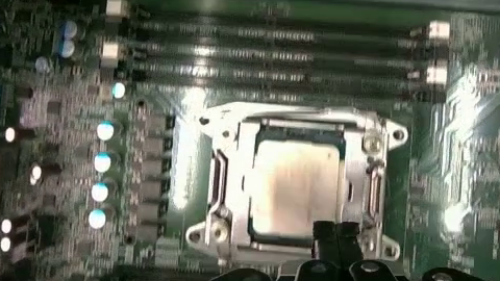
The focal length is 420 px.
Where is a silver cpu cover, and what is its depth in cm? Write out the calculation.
Pixel: (292, 165)
Endpoints: (210, 180), (383, 191)
Apparent span = sqrt((383 - 210)^2 + (191 - 180)^2) = 173 px
Actual span ≈ 8.2 cm
Distance = focal length * actual span / apparent span = 420 * 8.2 / 173 = 19.9 cm
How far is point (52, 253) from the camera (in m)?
0.197
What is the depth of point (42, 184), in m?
0.199
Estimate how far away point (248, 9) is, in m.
0.202
